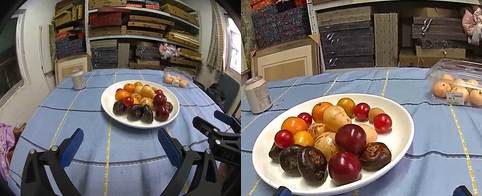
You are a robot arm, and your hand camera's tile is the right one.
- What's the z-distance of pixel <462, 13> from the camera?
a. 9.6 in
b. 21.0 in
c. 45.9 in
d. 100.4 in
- c
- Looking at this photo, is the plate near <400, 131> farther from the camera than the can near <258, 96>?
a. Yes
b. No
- b
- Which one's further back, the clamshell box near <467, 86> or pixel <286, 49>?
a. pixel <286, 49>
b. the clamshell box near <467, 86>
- a
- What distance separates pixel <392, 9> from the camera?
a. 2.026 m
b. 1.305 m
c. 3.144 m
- b
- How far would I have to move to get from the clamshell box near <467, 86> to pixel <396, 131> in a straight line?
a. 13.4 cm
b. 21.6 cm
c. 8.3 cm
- b
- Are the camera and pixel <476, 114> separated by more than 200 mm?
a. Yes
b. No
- a
